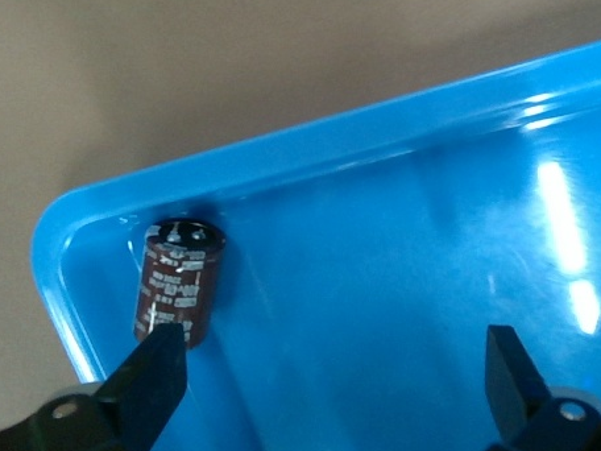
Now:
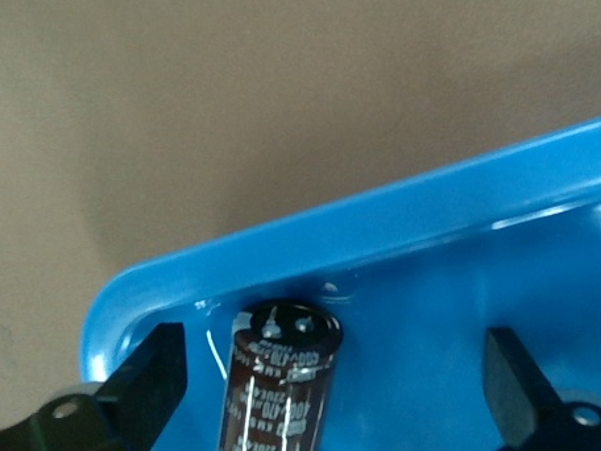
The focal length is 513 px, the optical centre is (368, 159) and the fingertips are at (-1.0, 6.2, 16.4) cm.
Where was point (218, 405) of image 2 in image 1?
[135, 289]
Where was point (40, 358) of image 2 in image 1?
out of view
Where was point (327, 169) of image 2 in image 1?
[220, 126]
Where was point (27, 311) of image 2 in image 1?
out of view
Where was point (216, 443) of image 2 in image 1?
[133, 316]
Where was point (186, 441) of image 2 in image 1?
[110, 314]
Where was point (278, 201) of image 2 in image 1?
[184, 148]
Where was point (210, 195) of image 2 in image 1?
[132, 142]
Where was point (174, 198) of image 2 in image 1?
[105, 143]
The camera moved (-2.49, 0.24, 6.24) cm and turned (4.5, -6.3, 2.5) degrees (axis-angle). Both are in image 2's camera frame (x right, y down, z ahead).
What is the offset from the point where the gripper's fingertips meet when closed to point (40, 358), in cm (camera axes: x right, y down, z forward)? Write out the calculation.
Same point in image 1: out of view, so can't triangulate
Depth by eye ~ 19.0 cm
Right of the camera ~ -12.3 cm
Down from the camera ~ 7.4 cm
Offset = (right, down, depth) - fingertips = (-12.3, 7.4, 19.0) - (-1.0, 6.2, 16.4) = (-11.3, 1.2, 2.6) cm
Between the fingers? no
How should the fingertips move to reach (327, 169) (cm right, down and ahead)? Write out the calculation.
Same point in image 1: (220, 126)
Lens distortion: small
With the camera's turn undone = (220, 126) rotated by (-4.5, 6.3, -2.5) degrees = (279, 172)
Parallax in x = 279 - 327 = -48 px
Pixels from centre = 279 - 368 = -89 px
Depth = (focal length * move right - pixels from centre * move ahead) / parallax = (513 * (-2.49) - (-89) * 6.24) / (-48) = (-1277.37 - (-555.36)) / (-48) = -722.01 / (-48) = 15.0 cm
Right of the camera = (x - centre x) * depth / focal length = (327 - 368) * 15.0 / 513 = -1.2 cm
Down from the camera = (y - centre y) * depth / focal length = (169 - 159) * 15.0 / 513 = 0.3 cm
Offset = (right, down, depth) - fingertips = (-1.2, 0.3, 15.0) - (-1.0, 6.2, 16.4) = (-0.2, -5.9, -1.4) cm
Between the fingers? no
